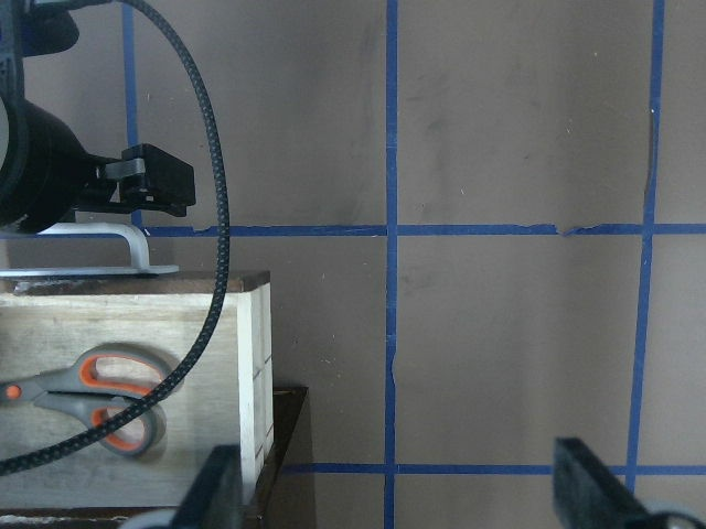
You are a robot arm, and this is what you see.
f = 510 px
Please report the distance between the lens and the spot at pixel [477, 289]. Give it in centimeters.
49.2 cm
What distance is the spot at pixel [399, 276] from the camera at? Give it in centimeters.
49.3 cm
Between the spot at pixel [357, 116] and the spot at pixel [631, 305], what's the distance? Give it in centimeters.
31.6 cm
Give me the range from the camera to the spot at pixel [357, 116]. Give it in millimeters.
476 mm
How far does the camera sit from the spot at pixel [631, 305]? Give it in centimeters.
48.9 cm
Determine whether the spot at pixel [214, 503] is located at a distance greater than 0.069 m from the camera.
Yes
